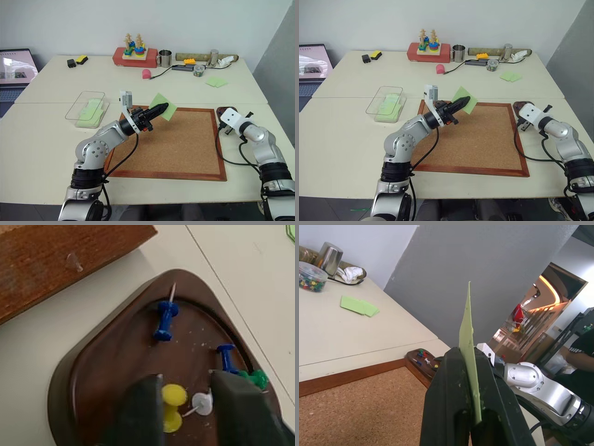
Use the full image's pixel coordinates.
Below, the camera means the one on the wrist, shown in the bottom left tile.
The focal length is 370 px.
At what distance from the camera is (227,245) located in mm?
222

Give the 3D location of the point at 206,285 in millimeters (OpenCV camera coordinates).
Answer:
(27, -22, 166)

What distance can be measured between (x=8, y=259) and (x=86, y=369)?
0.037 metres

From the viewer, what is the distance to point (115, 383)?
0.112 metres

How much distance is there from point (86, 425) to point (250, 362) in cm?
9.8

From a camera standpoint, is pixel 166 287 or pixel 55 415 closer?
pixel 55 415

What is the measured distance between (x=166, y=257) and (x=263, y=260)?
0.375 ft

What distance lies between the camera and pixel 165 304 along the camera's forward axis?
5.39 inches

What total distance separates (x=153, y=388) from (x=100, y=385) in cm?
2.4

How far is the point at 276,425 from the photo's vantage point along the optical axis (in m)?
0.071

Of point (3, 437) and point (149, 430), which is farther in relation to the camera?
point (3, 437)

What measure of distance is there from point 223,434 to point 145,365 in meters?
0.051

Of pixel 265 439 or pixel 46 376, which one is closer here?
pixel 265 439

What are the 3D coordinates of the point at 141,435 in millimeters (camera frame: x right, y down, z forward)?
(-1, 19, 69)

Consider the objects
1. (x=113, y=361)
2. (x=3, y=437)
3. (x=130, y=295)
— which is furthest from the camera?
(x=130, y=295)

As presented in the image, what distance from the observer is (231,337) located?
6.73 inches

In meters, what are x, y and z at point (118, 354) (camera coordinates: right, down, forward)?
(-0.009, 0.006, 0.117)

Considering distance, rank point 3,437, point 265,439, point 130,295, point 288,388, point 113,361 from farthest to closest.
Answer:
point 288,388
point 130,295
point 113,361
point 3,437
point 265,439

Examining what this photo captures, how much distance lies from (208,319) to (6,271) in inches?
3.64

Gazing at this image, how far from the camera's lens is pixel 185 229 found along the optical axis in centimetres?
19.2

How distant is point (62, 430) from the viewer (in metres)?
0.099

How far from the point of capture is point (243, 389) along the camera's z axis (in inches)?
3.25

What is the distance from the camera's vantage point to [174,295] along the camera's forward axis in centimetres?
14.6
